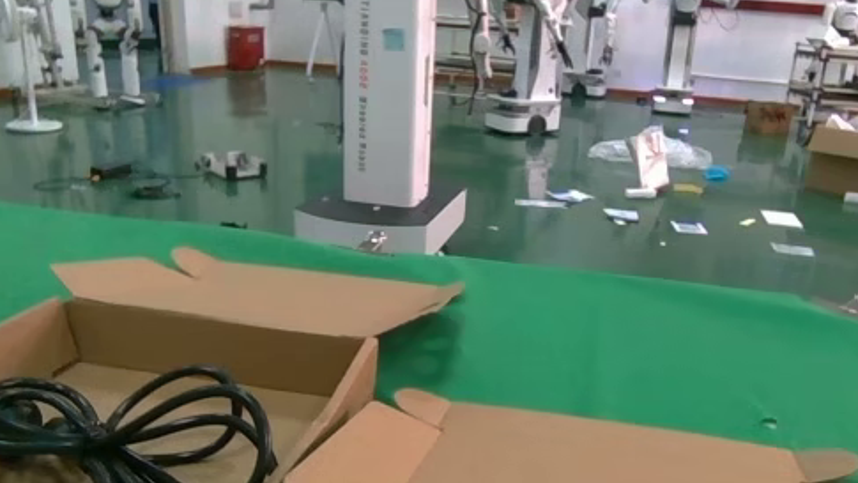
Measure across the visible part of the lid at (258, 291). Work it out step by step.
Actual size ≈ 31.4 cm
Edge pixels: (55, 265), (425, 313)
Size in pixels = √((425 - 55)² + (313 - 265)²) = 373 px
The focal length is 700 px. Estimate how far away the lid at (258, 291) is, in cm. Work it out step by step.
Distance from the camera = focal length × actual size / size in pixels = 700 × 31.4 / 373 = 58.9 cm
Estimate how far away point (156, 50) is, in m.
6.380
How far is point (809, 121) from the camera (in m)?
5.669
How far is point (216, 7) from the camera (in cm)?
659.1
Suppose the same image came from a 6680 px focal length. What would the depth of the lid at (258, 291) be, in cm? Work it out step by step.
Distance from the camera = focal length × actual size / size in pixels = 6680 × 31.4 / 373 = 562.3 cm
